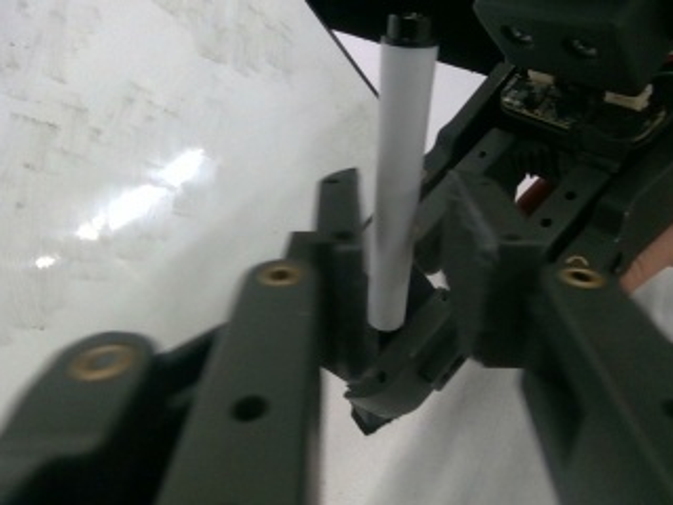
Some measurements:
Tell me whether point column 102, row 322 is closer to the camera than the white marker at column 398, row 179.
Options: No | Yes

No

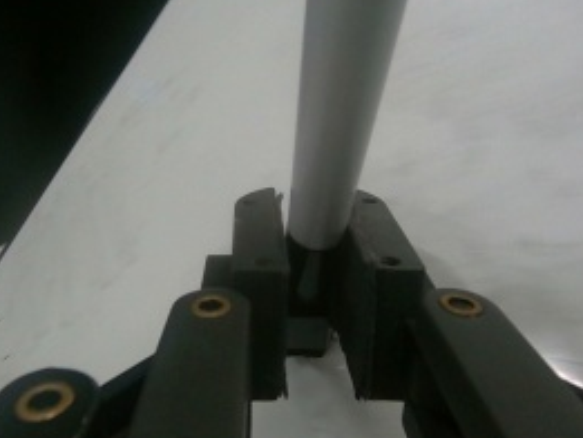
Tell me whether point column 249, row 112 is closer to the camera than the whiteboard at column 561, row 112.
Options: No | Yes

No

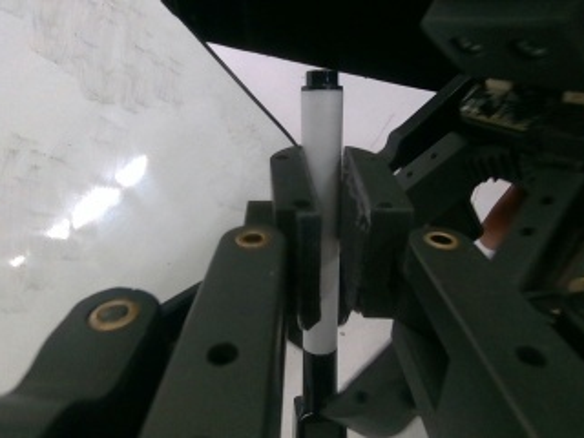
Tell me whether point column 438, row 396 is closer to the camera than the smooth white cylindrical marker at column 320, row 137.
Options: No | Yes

Yes

